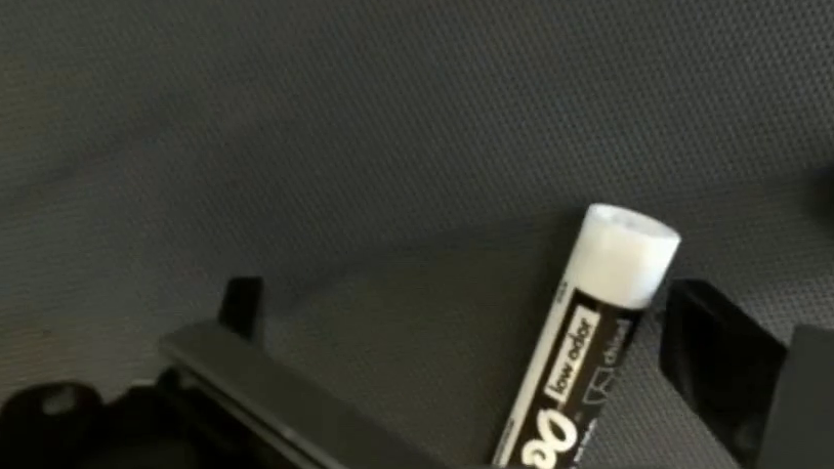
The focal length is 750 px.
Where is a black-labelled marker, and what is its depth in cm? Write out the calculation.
Pixel: (586, 352)
Edges: (541, 329), (621, 361)
Size in pixels = √((621 - 541)² + (361 - 329)²) = 86 px
Physical size ≈ 1.8 cm
Depth = focal length × physical size / size in pixels = 750 × 1.8 / 86 = 15.7 cm
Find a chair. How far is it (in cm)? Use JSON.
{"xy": [281, 31], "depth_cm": 15.5}
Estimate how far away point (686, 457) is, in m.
0.183
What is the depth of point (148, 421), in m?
0.108
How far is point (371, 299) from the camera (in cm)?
17.3
